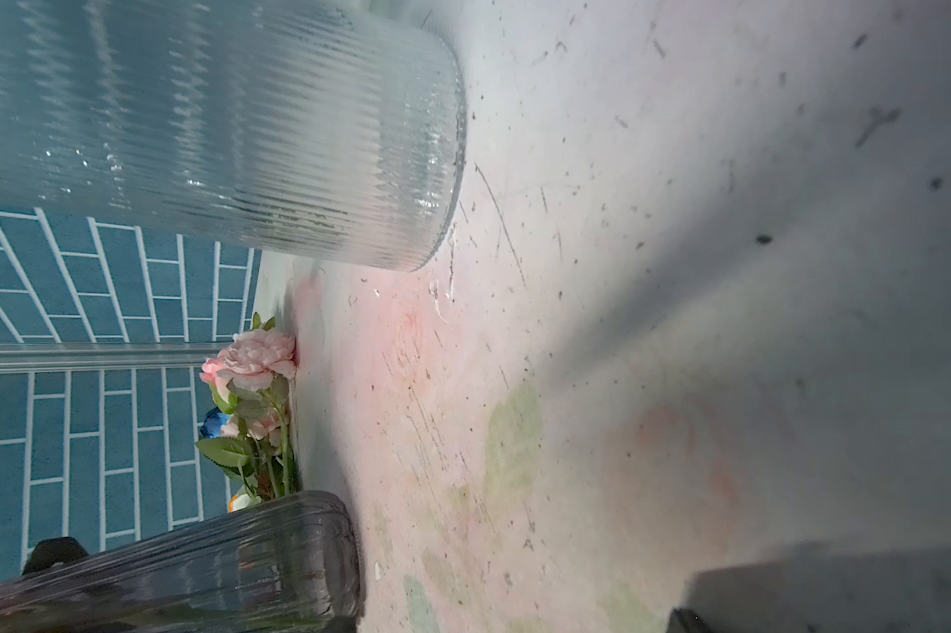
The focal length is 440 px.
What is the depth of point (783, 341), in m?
0.079
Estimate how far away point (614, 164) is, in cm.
10.8
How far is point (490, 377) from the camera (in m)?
0.157
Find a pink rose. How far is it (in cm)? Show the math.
Location: (259, 357)
Edge pixels: (240, 334), (257, 390)
Apparent span = √((257 - 240)² + (390 - 334)²) = 59 px
Actual span ≈ 5.4 cm
Distance = focal length × actual span / apparent span = 440 × 5.4 / 59 = 40.3 cm
